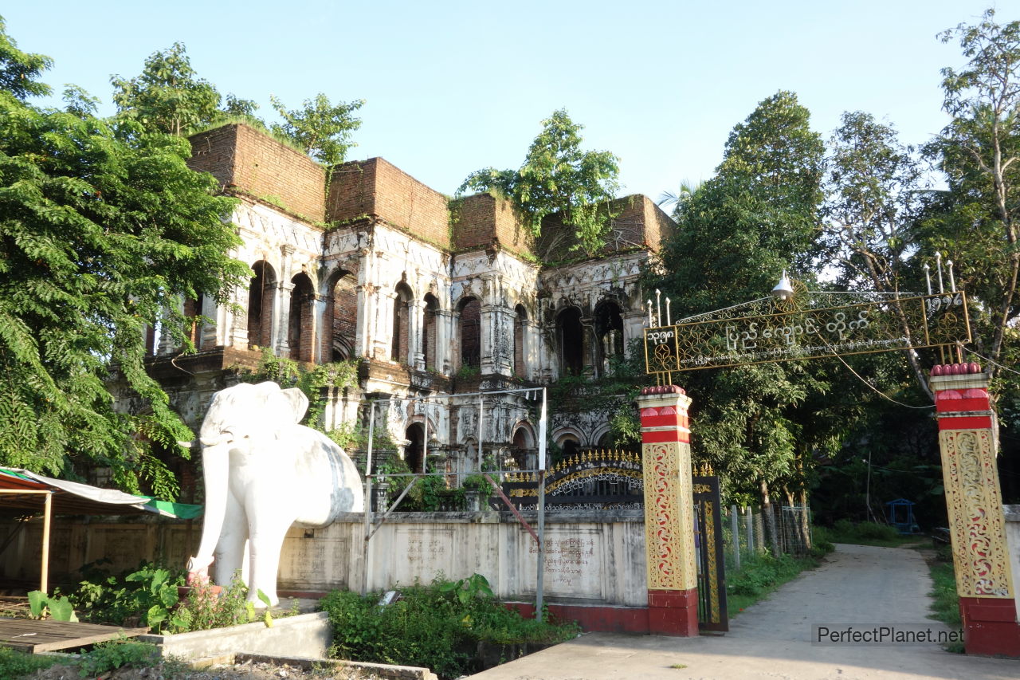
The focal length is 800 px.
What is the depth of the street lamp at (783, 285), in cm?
844.5
